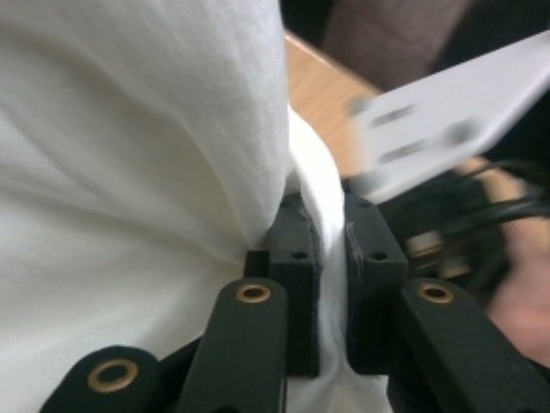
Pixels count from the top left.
Camera distance of point (533, 318)?
0.16 metres
Could you figure out which of point (349, 63) and the grey plate at (467, 105) is farther away?
point (349, 63)
What's the depth of point (478, 240) in this frame?
0.16 metres
How much extra depth does point (446, 48) have over point (459, 372)?
1.05 metres
